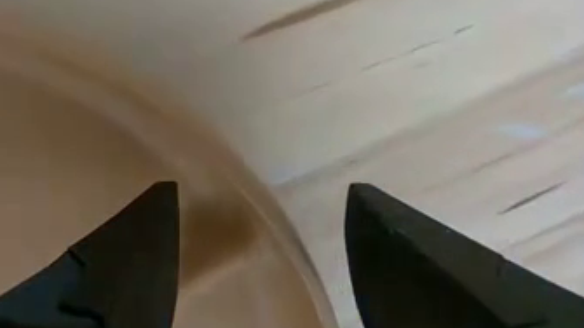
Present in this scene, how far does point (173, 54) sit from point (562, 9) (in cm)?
8.6

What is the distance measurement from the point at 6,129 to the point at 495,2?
0.106m

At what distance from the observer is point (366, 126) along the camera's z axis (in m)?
0.126

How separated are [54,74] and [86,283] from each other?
56 millimetres

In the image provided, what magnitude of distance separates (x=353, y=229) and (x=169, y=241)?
3.1cm

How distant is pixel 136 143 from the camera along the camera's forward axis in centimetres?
11.6

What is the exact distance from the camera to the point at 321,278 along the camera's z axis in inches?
5.56

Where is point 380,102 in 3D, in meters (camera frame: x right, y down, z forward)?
(0.018, -0.013, 0.125)

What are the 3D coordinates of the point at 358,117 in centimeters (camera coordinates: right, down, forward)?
(1.4, -1.0, 12.4)

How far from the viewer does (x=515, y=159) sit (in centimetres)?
14.3

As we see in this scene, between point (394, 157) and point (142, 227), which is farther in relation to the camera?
point (394, 157)

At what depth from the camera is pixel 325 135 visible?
12.4 centimetres

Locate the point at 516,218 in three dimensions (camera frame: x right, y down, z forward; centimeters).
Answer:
(5.3, 1.3, 14.9)

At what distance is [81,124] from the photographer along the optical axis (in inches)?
4.36

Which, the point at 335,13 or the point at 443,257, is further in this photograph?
the point at 335,13

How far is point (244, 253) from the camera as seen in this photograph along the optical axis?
0.437 ft

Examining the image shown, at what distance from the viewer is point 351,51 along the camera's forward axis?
0.118 metres

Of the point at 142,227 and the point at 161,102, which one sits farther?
the point at 161,102

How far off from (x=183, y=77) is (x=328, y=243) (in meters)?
0.053

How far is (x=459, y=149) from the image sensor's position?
0.136 meters
